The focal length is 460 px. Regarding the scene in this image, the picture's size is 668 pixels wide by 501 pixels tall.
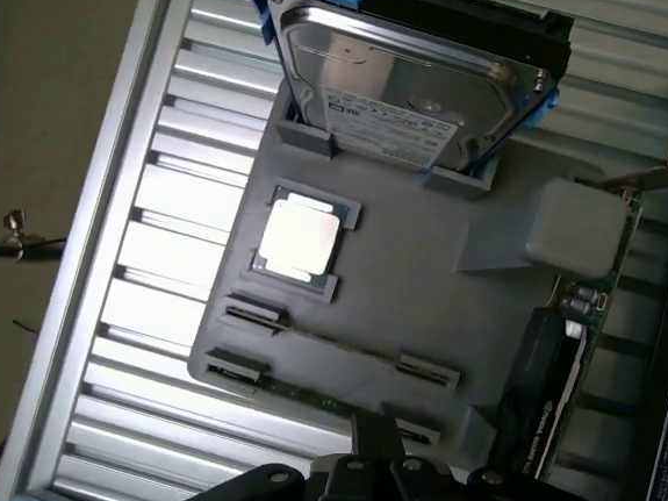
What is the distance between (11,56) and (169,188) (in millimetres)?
1323

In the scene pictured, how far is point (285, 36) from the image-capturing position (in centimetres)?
16.7

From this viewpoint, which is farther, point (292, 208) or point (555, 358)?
point (292, 208)

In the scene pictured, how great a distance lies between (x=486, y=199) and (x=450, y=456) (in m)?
0.163

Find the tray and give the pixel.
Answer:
[431, 285]

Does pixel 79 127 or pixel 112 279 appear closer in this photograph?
pixel 112 279

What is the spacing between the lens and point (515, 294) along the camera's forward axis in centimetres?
28.5

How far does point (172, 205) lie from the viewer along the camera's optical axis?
30.5cm

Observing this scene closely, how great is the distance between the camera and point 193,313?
30.0 cm

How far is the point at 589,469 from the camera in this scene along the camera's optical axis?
286 mm

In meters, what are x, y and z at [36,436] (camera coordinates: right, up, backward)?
(-0.199, -0.124, -0.303)

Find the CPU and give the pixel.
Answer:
[300, 235]

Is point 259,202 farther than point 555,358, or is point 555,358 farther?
point 259,202

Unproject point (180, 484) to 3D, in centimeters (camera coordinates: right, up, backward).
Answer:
(-10.0, -15.2, -29.5)

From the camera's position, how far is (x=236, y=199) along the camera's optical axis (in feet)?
0.991

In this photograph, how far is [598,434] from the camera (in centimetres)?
28.7

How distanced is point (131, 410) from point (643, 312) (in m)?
0.339

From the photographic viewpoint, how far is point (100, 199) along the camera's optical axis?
0.308 meters

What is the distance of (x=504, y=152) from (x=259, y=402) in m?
0.226
